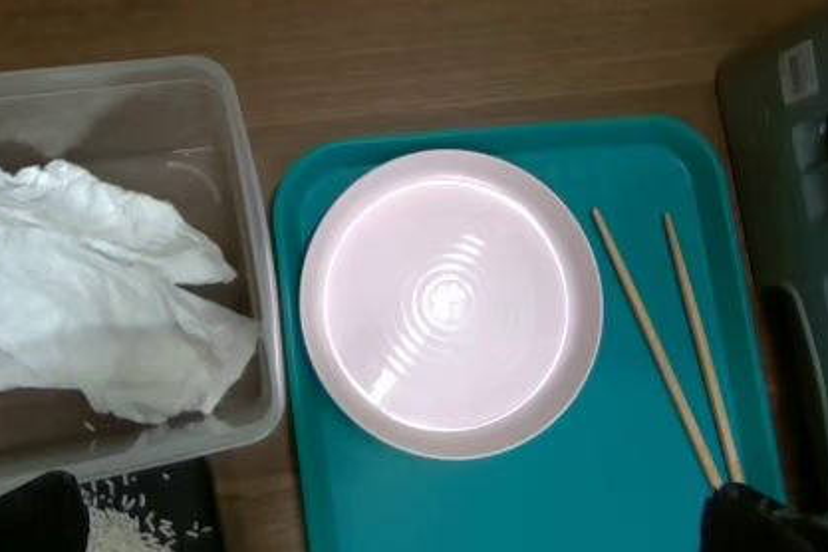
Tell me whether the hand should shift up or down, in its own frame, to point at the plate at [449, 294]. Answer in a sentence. To aim directly at the plate at [449, 294], the end effector must shift, in its own frame, down.
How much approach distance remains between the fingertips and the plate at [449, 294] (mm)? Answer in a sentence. In the gripper's forward direction, the gap from the tips to the plate at [449, 294] measures 288 millimetres.
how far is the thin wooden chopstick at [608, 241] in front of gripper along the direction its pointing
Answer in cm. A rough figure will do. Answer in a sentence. Depth-wise, along the approach, the thin wooden chopstick at [608, 241] lies in front of the fingers by 33 centimetres.
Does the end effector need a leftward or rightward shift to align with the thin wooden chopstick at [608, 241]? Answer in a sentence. In the photo, the thin wooden chopstick at [608, 241] is found to the right of the gripper.
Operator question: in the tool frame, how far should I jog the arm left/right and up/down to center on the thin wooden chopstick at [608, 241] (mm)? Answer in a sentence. The alignment correction needed for the thin wooden chopstick at [608, 241] in the end effector's frame is 142 millimetres to the right and 95 millimetres down.
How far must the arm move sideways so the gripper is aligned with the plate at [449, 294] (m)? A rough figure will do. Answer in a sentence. The arm's lateral step to align the jaws with the plate at [449, 294] is 0.03 metres to the right.
